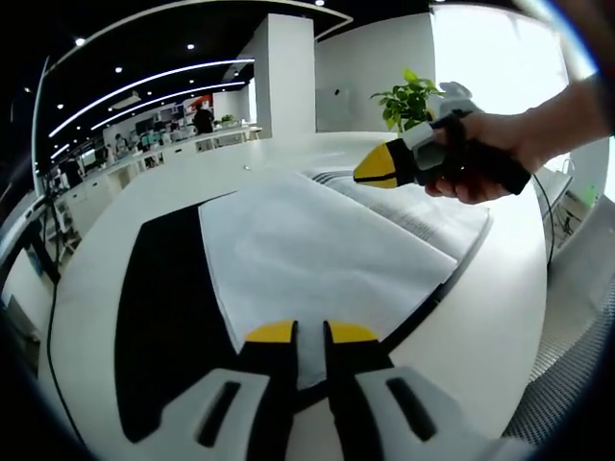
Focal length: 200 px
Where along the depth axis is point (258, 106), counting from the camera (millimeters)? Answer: 2610 mm
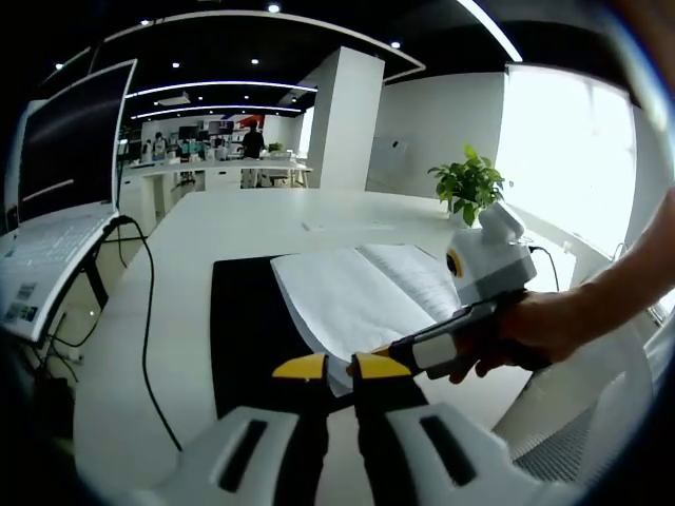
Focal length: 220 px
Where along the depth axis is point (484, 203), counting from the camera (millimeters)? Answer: 746 mm
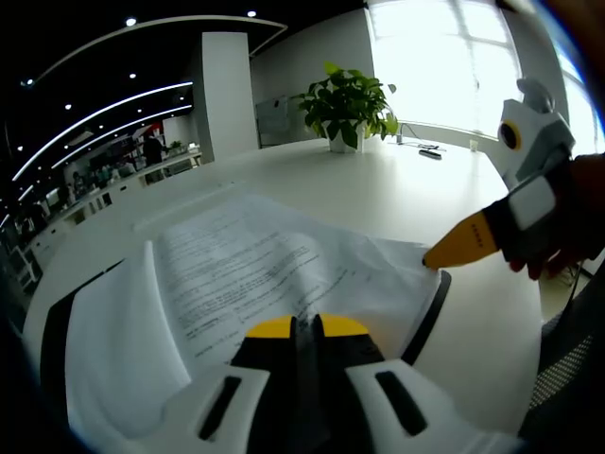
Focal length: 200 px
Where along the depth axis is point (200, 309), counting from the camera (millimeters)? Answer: 125 mm
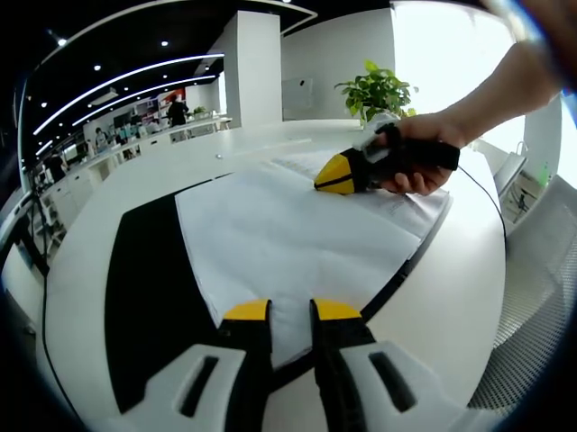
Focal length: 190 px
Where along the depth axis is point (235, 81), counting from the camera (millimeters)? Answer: 2185 mm
